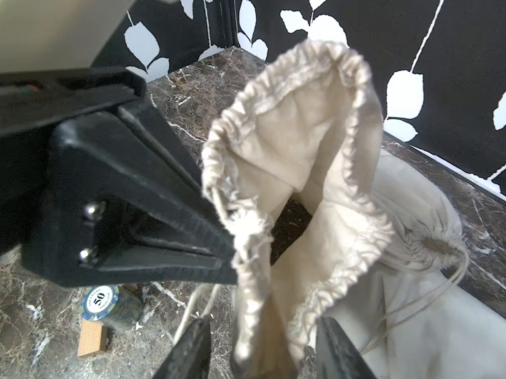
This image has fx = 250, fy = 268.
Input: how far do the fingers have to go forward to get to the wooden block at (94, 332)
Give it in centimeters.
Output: The fingertips would come level with the wooden block at (94, 332) after a forward move of 12.5 cm.
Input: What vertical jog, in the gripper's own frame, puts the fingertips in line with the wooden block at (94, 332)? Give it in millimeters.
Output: The TCP, moving up or down in the tool frame to center on the wooden block at (94, 332), needs to go 187 mm down.
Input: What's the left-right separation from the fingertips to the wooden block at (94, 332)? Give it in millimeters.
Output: Relative to the jaws, the side-to-side position of the wooden block at (94, 332) is 200 mm to the left.
